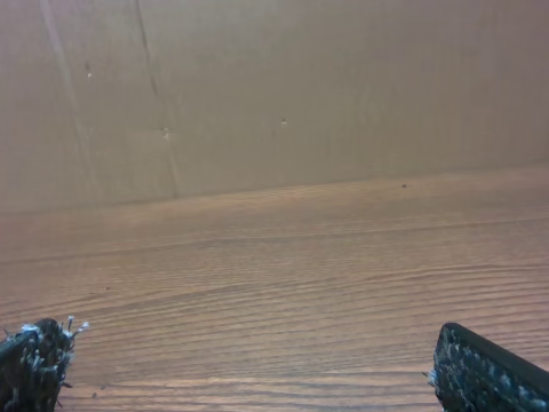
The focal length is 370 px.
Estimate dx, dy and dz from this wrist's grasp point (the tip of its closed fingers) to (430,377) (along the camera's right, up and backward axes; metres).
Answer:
(0.123, -0.096, -0.193)

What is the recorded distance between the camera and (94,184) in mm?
636

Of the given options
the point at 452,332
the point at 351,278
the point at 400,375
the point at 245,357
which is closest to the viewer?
the point at 452,332

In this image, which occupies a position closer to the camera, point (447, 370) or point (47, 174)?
point (447, 370)

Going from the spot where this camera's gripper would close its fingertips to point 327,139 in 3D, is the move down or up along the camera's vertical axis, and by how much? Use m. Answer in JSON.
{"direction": "up", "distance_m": 0.142}

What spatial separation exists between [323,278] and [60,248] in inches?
15.07

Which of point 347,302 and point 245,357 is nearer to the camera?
point 245,357

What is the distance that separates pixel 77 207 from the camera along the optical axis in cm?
65.3

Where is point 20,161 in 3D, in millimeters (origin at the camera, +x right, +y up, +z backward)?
(-441, 76, -617)

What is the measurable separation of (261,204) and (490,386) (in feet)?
1.69

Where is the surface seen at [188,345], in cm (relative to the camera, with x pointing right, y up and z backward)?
(-8.0, -12.8, -33.7)

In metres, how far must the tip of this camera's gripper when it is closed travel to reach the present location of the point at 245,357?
0.25

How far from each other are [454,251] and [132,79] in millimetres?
509

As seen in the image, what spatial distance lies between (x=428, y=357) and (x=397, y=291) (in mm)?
83

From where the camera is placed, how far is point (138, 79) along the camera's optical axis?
0.56 metres

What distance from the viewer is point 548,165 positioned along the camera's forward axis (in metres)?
0.61

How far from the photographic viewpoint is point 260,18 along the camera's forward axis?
52.7cm

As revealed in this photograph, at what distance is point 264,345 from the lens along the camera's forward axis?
0.33 m

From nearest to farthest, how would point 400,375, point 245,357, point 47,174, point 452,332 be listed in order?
point 452,332 → point 400,375 → point 245,357 → point 47,174

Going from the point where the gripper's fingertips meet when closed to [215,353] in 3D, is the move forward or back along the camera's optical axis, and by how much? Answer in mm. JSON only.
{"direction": "forward", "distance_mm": 232}

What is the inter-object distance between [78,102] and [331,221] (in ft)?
1.44

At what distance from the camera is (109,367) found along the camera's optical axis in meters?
0.32

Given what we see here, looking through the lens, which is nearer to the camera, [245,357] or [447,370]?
[447,370]

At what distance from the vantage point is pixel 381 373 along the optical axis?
0.964ft

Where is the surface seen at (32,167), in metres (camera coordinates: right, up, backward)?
(-0.422, 0.067, -0.622)

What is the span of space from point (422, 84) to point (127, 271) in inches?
19.64

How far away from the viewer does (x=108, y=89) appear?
569 mm
